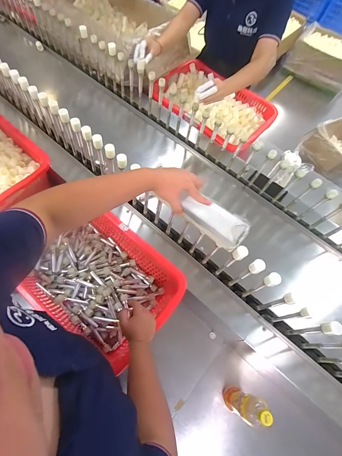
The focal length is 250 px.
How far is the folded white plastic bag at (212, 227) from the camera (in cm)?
56.7
